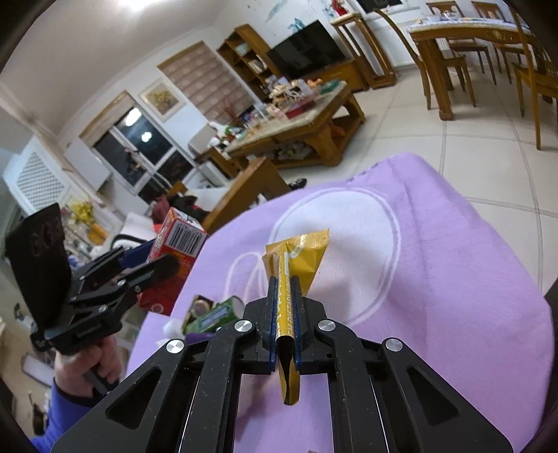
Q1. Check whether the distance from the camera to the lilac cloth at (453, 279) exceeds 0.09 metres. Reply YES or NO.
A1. YES

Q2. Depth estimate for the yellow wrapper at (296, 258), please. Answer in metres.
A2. Roughly 0.148 metres from the viewpoint.

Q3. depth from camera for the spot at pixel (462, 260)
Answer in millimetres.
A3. About 129 millimetres.

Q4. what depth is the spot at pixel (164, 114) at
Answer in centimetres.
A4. Maybe 288.3 centimetres.

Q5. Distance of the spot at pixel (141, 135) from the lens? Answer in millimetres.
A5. About 2772 millimetres.

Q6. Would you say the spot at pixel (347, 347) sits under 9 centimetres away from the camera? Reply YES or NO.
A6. YES

